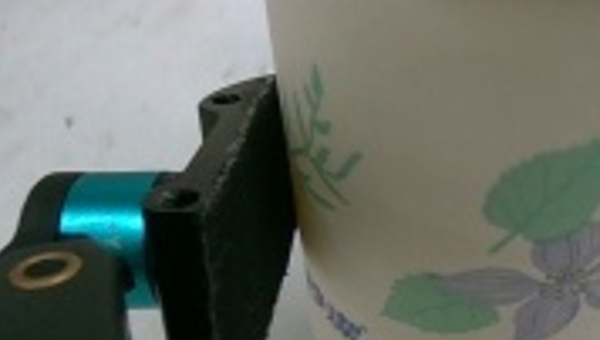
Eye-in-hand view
**Question:** Pixel (534,106): less than 5.4in from camera?
(a) Yes
(b) No
**Answer:** a

**Question:** Pixel (517,116): less than 4in from camera?
(a) Yes
(b) No
**Answer:** a

**Question:** Pixel (520,254): less than 4in from camera?
(a) Yes
(b) No
**Answer:** a

**Question:** Pixel (429,270): less than 2.3in from camera?
(a) Yes
(b) No
**Answer:** b

**Question:** Pixel (487,264): less than 4in from camera?
(a) No
(b) Yes
**Answer:** b

**Question:** Pixel (534,149): less than 4in from camera?
(a) Yes
(b) No
**Answer:** a

**Question:** pixel (271,213) further than 2.4in from cam
(a) No
(b) Yes
**Answer:** b

